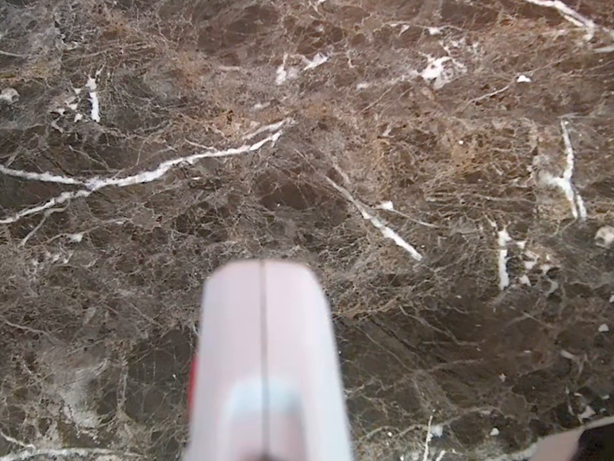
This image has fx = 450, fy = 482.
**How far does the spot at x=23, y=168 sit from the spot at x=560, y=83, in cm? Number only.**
40.8

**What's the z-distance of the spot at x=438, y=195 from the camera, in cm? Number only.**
33.1

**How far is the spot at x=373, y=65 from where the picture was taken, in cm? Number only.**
36.7

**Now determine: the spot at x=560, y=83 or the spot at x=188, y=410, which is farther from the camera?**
spot at x=560, y=83

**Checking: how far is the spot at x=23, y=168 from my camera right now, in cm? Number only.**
33.0

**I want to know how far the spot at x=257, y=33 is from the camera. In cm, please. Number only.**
37.6

